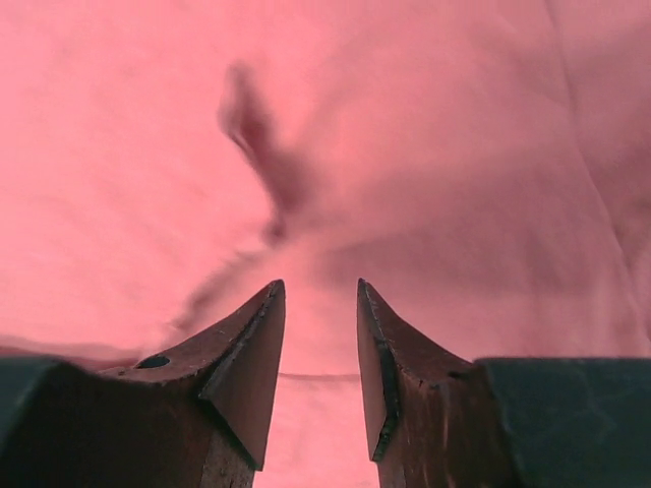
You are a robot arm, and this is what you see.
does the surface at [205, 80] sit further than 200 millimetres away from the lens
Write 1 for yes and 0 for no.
0

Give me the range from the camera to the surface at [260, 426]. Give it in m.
0.110 metres.

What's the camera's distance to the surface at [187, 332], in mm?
199 millimetres.

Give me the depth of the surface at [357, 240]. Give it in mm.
177 millimetres.

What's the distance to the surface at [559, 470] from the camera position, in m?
0.029 metres.

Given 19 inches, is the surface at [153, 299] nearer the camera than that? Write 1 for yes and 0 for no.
1

